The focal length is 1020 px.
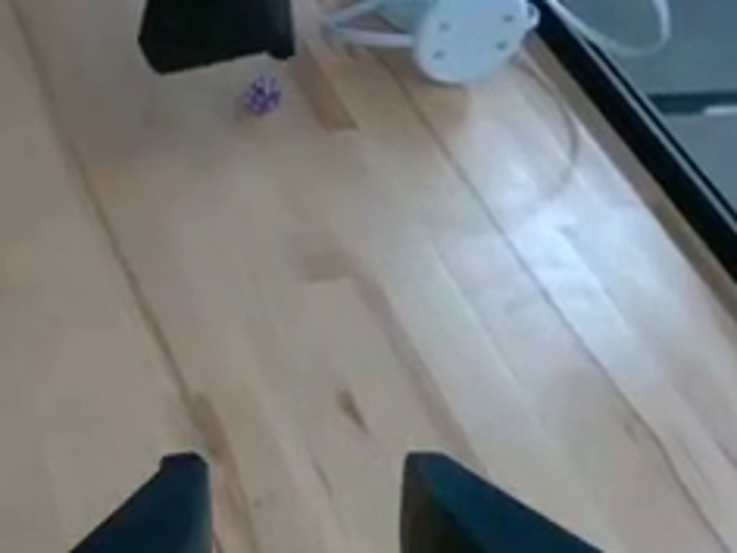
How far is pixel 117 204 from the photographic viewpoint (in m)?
0.465

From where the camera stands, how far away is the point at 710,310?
1.917ft

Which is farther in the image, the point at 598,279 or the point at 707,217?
the point at 707,217

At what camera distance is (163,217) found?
0.470 metres

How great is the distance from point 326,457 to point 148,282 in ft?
0.358

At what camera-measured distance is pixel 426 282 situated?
510 mm

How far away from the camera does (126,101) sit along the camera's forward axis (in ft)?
1.679

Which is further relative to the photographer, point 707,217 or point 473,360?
point 707,217

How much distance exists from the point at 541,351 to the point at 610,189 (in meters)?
0.153

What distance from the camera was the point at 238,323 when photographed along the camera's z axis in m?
0.446

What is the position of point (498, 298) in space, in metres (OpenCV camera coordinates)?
(0.063, 0.012, 0.523)

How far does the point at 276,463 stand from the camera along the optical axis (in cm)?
40.7

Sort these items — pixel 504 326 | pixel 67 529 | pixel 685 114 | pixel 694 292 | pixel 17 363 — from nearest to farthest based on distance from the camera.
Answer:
pixel 67 529, pixel 17 363, pixel 504 326, pixel 694 292, pixel 685 114

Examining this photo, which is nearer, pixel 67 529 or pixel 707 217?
pixel 67 529

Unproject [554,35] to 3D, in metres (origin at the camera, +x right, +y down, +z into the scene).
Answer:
(0.119, -0.157, 0.702)

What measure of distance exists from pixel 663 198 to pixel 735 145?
2100 millimetres

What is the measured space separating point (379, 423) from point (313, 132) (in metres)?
0.183

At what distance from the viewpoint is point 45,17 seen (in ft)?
1.745

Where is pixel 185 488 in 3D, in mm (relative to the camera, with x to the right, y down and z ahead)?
(-17, 20, 94)

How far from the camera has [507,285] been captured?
53.3cm

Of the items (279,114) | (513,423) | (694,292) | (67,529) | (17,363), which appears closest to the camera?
(67,529)

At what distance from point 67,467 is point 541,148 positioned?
36.3 cm

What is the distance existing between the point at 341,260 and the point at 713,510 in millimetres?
206
